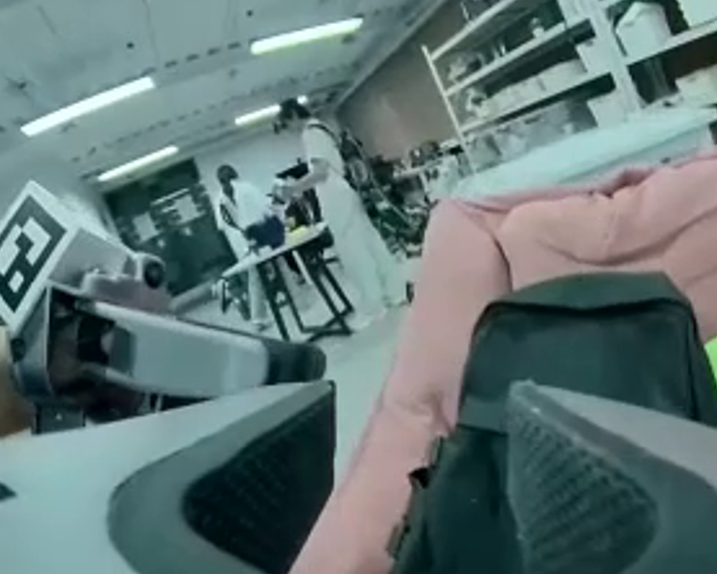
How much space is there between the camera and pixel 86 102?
2.88 metres

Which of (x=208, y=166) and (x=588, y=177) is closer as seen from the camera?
(x=588, y=177)

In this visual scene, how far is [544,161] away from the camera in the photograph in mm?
1086

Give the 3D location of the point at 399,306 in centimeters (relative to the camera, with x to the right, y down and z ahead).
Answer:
(29.6, 14.6, 286.2)

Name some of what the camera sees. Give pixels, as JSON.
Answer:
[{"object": "backpack", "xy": [586, 340]}]

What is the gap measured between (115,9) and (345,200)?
238.7 centimetres

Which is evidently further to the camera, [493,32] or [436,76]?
[436,76]

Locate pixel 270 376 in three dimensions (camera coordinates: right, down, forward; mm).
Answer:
(-43, 44, 195)

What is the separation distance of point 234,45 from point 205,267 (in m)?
2.81

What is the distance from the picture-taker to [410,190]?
16.324ft

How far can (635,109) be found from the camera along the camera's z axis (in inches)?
83.74

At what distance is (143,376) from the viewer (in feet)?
0.63

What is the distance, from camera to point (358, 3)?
3.74 meters

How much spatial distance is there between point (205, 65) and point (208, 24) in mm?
669

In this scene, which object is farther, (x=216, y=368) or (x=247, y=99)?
(x=247, y=99)

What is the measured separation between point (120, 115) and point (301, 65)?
2.34 metres

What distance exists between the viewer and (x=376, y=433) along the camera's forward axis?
0.58 meters

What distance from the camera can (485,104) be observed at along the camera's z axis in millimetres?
3409
